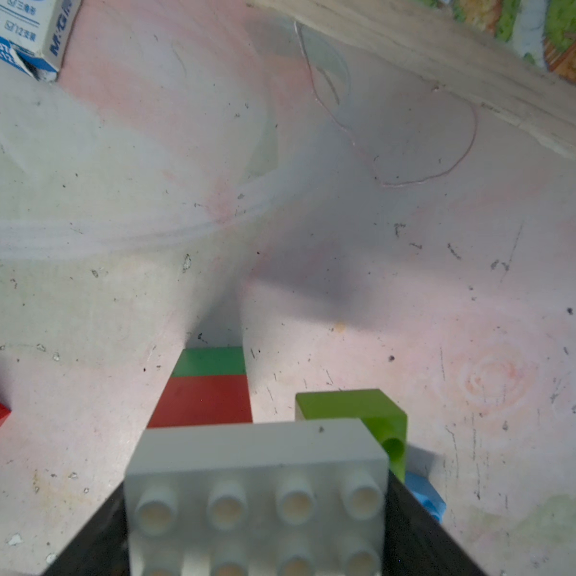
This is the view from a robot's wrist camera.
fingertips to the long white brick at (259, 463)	1.2 inches
